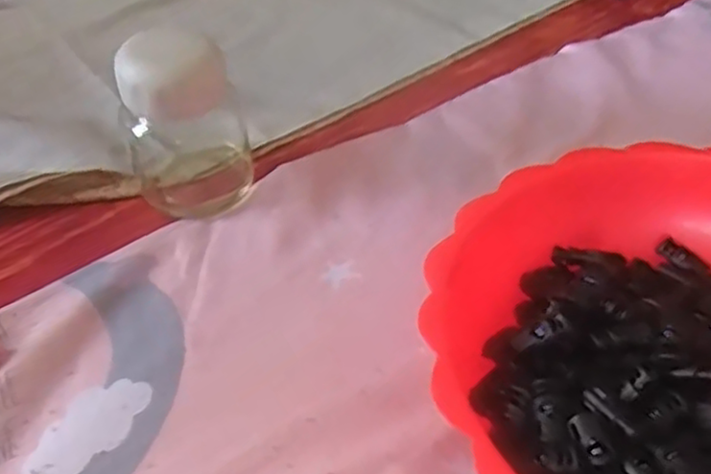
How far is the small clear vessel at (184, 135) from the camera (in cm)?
43.8
